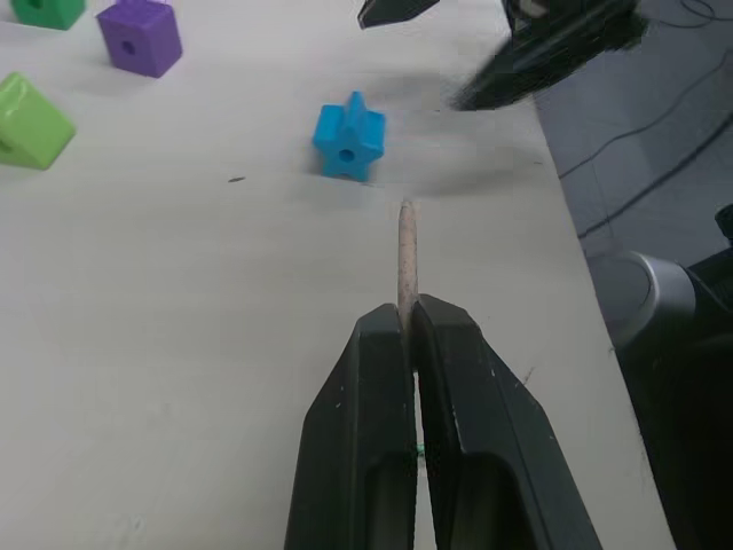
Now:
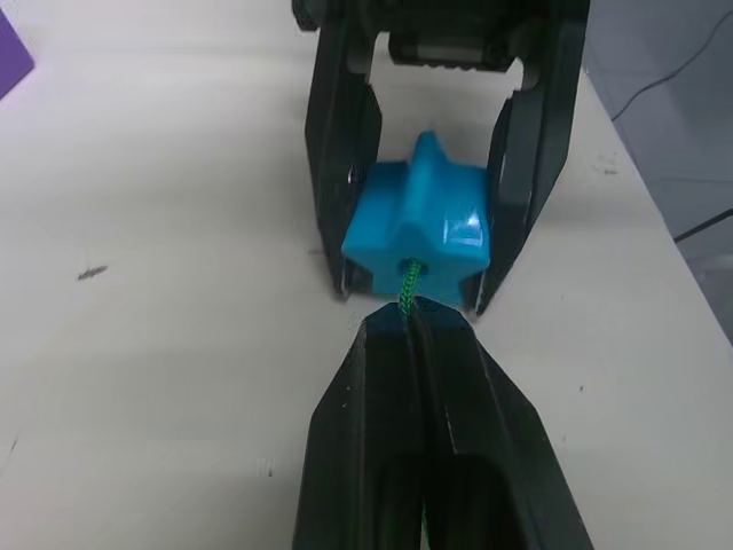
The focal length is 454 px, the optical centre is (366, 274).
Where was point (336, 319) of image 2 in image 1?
[374, 215]
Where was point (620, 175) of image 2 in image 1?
[544, 168]
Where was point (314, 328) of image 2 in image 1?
[362, 218]
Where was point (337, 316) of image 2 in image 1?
[375, 214]
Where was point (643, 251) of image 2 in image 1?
[549, 206]
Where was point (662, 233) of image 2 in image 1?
[562, 199]
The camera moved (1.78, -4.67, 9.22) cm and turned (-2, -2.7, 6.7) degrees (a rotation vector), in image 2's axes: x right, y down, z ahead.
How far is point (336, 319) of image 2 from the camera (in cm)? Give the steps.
In image 1: (374, 215)
Lens distortion: small
Corrected for the turn = (374, 215) rotated by (2, 2.7, -6.7) degrees = (388, 197)
Shift in y = 197 − 319 = -122 px
Pixels from centre = 197 − 274 = -77 px
Depth = (focal length × move down − pixels from centre × move ahead) ÷ shift = (454 × (-4.67) − (-77) × 9.22) ÷ (-122) = (-2120.18 − (-709.94)) ÷ (-122) = -1410.24 ÷ (-122) = 11.6 cm
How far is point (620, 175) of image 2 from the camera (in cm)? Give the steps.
In image 1: (544, 168)
Lens distortion: small
Corrected for the turn = (544, 168) rotated by (2, 2.7, -6.7) degrees = (556, 127)
Shift in x = 556 − 620 = -64 px
Pixels from centre = 556 − 366 = 190 px
Depth = (focal length × move right − pixels from centre × move ahead) ÷ shift = (454 × 1.78 − 190 × 9.22) ÷ (-64) = (808.12 − 1751.8) ÷ (-64) = -943.68 ÷ (-64) = 14.7 cm
